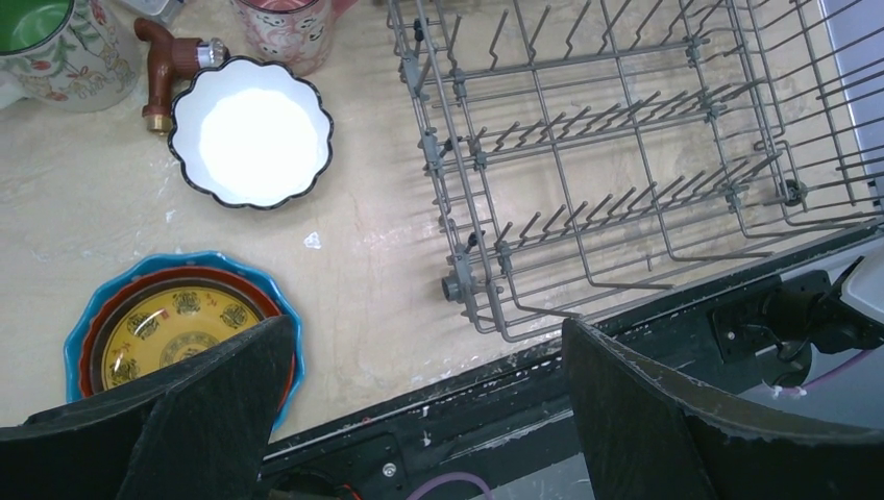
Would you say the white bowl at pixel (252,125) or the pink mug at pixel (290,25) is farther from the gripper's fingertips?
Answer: the white bowl
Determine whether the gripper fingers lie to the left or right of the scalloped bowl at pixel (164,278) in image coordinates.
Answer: right
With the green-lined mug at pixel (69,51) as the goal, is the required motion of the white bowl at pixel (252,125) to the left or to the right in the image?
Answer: left
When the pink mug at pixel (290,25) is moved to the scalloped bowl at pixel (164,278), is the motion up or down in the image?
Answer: down
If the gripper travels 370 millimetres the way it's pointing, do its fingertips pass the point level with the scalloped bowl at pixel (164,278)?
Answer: yes
